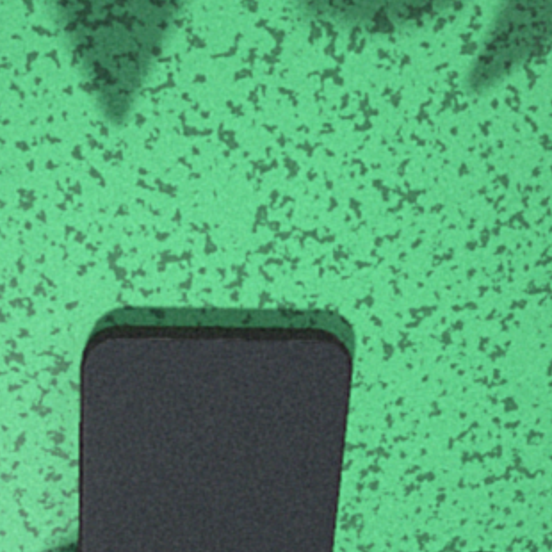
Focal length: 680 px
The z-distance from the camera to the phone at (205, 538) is 0.20 m.
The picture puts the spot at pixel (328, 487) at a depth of 0.20 m.
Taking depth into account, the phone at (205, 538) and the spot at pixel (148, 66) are 0.13 m apart.
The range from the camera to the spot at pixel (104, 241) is 0.18 m.
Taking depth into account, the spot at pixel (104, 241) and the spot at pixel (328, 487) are 0.10 m apart.
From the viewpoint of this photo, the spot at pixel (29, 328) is 0.18 m away.
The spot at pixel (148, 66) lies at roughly 0.17 m from the camera.
